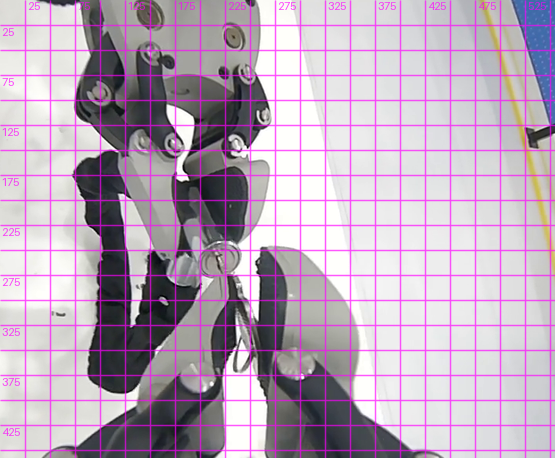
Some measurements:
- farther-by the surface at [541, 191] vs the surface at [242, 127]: 2314 millimeters.
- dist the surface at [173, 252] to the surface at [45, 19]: 371 millimeters.
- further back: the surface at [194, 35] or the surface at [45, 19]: The surface at [45, 19].
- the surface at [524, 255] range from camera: 2252 millimeters.
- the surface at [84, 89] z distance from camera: 147 millimeters.
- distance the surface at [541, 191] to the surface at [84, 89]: 2965 millimeters.
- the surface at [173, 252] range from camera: 166 millimeters.
